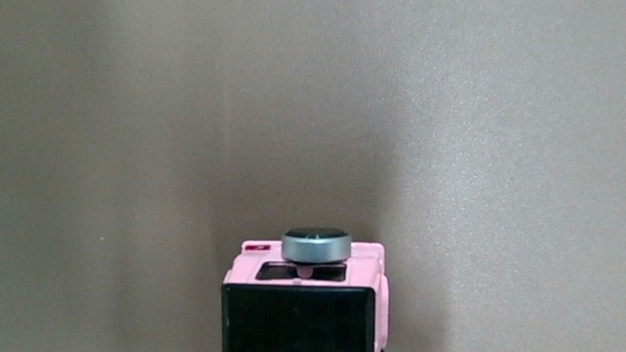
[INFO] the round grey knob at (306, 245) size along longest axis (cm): 2.0
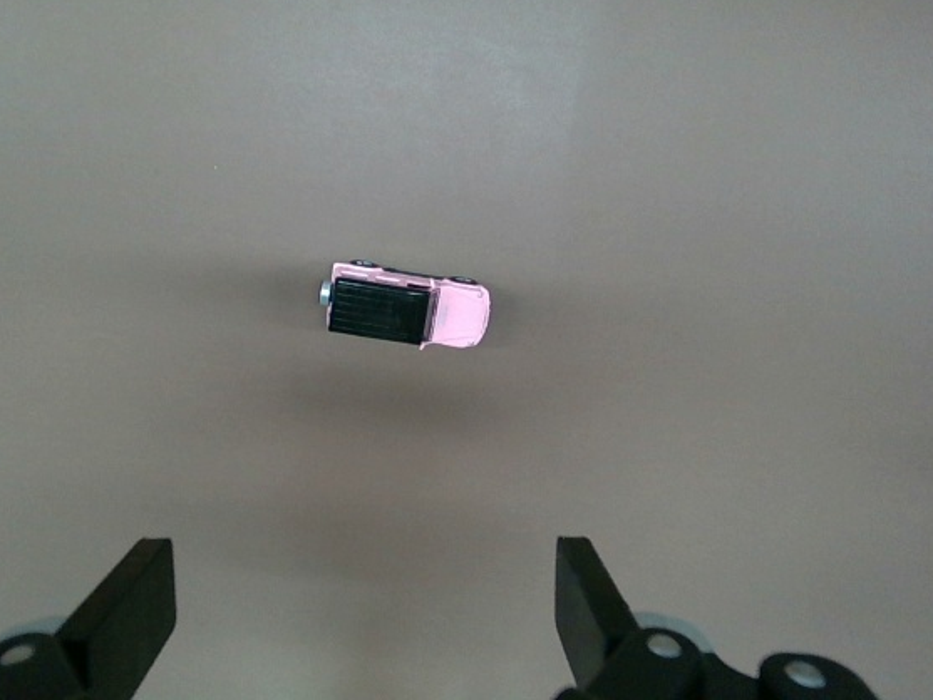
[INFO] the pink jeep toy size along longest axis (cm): 13.0
